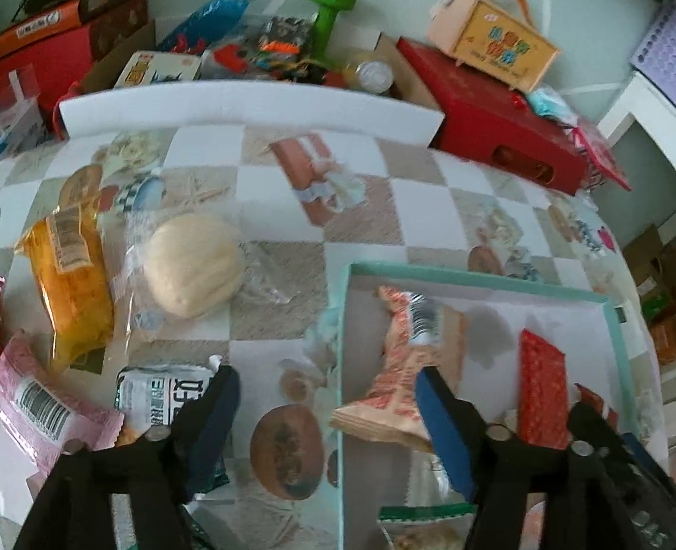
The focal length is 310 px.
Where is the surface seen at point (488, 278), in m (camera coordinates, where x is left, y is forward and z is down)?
(-0.105, 0.201, 0.002)

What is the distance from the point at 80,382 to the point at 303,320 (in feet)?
0.474

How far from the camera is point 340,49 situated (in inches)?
17.94

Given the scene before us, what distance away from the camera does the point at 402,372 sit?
13.1 cm

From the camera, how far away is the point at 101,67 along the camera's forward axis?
24.1 centimetres

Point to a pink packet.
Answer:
(42, 409)

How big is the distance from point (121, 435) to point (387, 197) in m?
0.241

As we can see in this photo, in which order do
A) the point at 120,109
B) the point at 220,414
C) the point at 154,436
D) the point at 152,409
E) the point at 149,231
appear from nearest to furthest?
the point at 154,436 < the point at 220,414 < the point at 152,409 < the point at 149,231 < the point at 120,109

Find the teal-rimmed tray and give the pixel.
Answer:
(479, 281)

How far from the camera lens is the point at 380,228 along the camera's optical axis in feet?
0.759

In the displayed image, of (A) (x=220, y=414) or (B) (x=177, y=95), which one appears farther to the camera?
(B) (x=177, y=95)

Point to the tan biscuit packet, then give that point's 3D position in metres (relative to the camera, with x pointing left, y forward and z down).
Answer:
(405, 368), at (-0.030, 0.132, 0.041)

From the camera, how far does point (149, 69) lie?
27.4 centimetres

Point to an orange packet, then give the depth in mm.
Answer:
(72,287), 117 mm

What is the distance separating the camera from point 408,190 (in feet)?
0.844

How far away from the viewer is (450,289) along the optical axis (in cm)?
20.6

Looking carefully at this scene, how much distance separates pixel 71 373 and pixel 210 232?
0.402ft

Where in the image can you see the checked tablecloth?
(362,215)

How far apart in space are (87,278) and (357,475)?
0.179 meters

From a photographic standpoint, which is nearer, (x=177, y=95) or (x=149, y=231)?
(x=149, y=231)

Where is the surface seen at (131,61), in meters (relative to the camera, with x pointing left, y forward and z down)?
(0.256, 0.262, -0.277)

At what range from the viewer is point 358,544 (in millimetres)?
122
